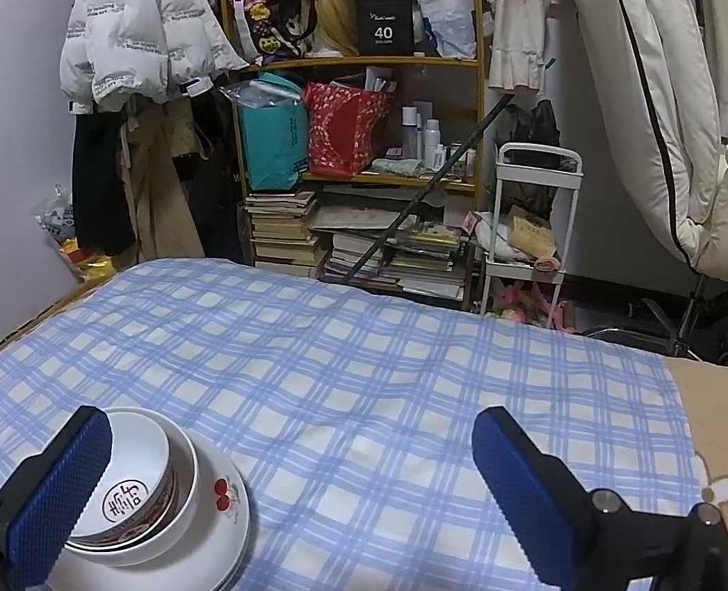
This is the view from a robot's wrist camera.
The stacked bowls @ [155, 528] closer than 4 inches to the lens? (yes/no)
no

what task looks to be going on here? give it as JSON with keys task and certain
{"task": "stacking or unstacking dishes", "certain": false}

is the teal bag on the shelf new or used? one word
Unknown

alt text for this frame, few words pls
Gripper over checked cloth with dishes, cluttered shelves behind

